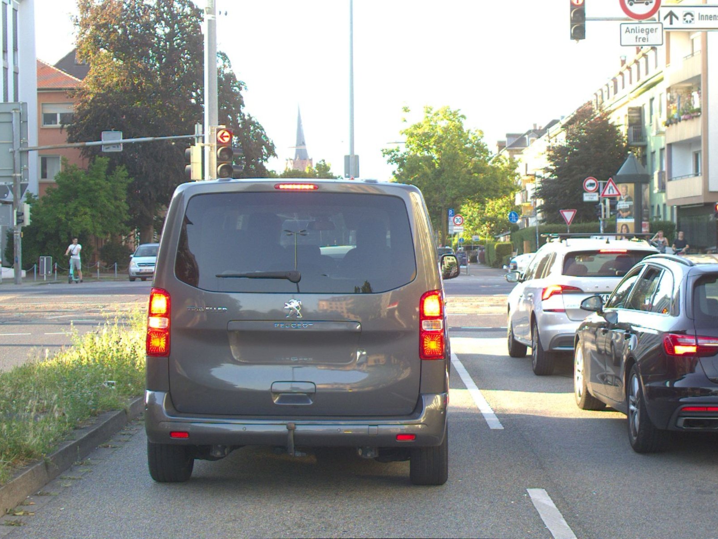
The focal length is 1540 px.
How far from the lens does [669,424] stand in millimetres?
10691

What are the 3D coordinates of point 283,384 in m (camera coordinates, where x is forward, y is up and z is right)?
(8.92, -0.66, -0.44)

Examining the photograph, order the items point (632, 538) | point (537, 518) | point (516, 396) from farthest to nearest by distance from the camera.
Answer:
point (516, 396) > point (537, 518) > point (632, 538)

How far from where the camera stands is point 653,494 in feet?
31.1

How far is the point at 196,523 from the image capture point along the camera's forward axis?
833 centimetres

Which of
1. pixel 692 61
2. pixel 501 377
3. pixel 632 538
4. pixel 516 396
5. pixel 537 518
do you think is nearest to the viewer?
pixel 632 538

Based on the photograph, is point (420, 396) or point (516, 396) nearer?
point (420, 396)

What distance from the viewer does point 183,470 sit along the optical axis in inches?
368

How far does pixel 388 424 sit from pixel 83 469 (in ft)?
8.24

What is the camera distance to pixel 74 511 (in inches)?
341

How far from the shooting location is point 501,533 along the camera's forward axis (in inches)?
322

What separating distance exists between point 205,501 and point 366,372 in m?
1.22

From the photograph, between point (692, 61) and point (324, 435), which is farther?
point (692, 61)

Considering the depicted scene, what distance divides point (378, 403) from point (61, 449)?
8.11 feet

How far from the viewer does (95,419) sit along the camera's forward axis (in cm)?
1178

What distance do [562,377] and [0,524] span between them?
9.98 meters

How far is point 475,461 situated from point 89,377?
185 inches

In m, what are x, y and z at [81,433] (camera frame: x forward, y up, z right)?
(11.08, -1.17, -2.00)

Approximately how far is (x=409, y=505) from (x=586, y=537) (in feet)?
4.36

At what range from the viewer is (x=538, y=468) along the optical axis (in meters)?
10.4

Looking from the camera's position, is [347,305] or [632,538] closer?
[632,538]

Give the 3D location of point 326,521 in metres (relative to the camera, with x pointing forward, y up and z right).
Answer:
(8.45, -1.37, -0.18)

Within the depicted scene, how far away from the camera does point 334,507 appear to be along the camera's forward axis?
29.1 feet
